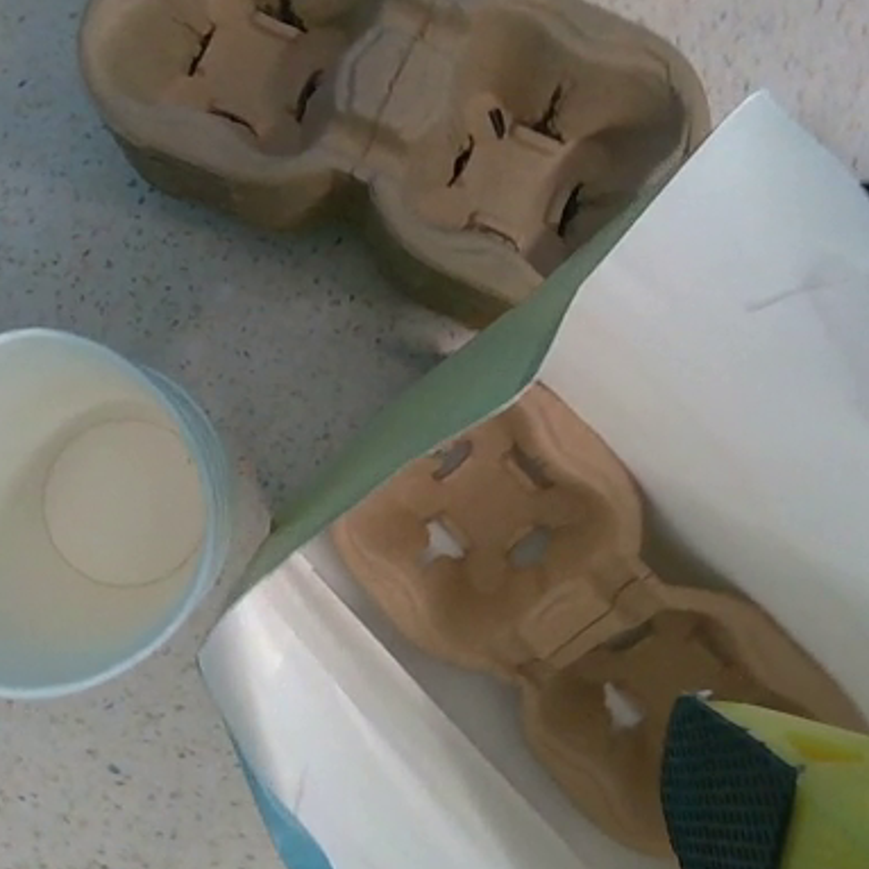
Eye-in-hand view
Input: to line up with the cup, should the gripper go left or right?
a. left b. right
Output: a. left
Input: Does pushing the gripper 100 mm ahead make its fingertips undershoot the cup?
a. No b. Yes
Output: b. Yes
